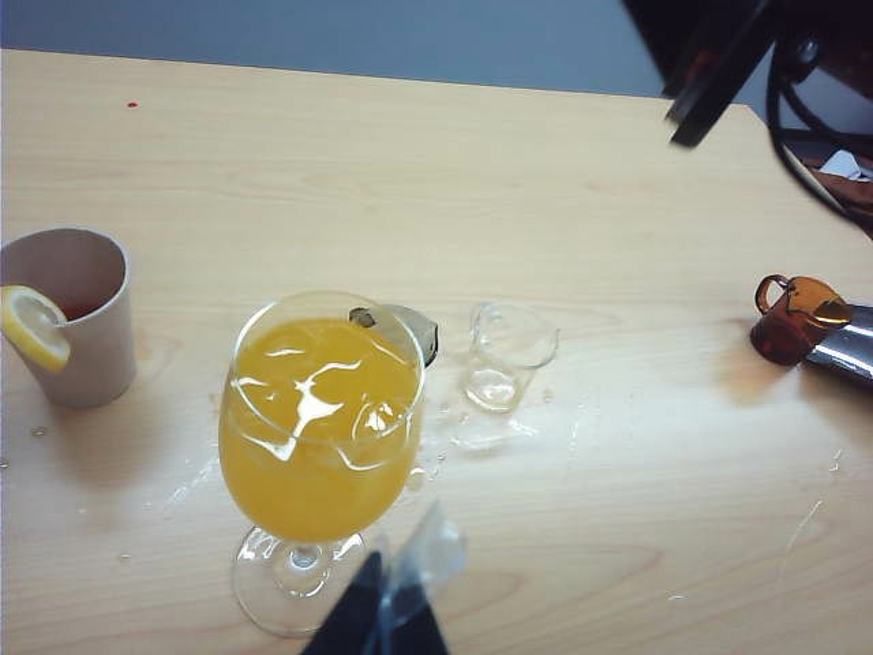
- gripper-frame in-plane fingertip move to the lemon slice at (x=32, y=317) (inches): left by 7.7 / down by 2.5
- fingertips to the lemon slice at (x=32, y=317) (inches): 11.3
